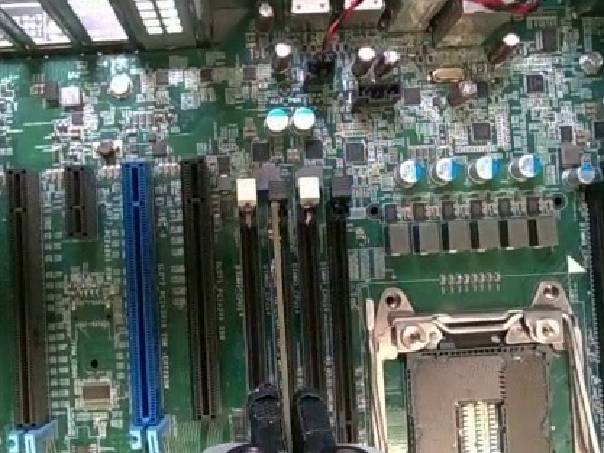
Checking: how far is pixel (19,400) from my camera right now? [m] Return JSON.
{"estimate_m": 0.183}

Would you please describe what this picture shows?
A gripper's dark fingers are holding a thin upright board over a row of slots on a green circuit board, with a metal-framed socket to the right.

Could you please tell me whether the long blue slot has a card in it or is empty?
It is empty.

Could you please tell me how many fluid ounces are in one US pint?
16 fluid ounces

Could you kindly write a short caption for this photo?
A gripper at work above a green computer motherboard.

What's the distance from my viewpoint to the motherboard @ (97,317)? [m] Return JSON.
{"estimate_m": 0.195}

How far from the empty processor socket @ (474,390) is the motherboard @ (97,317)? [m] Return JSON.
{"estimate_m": 0.135}

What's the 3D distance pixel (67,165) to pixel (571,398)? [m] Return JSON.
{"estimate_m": 0.197}

